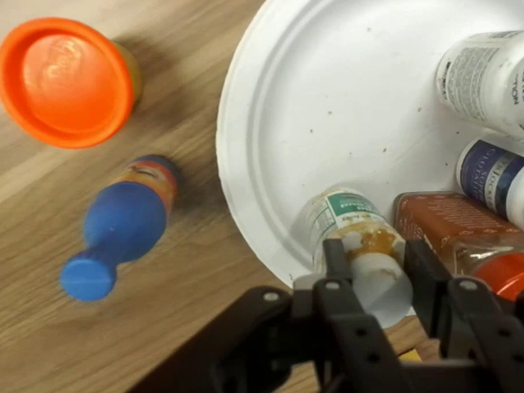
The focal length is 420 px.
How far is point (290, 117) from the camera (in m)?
0.235
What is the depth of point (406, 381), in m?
0.079
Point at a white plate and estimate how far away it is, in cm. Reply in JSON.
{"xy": [334, 118], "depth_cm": 23.9}
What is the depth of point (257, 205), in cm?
23.2
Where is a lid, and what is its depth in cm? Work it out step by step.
Position in the image: (63, 79)
Edges: (36, 137), (90, 28)
Size in the image = sqrt((90 - 36)**2 + (137 - 28)**2) = 122 px
Real size ~ 5.0 cm
Depth = focal length * real size / size in the image = 420 * 5.0 / 122 = 17.2 cm
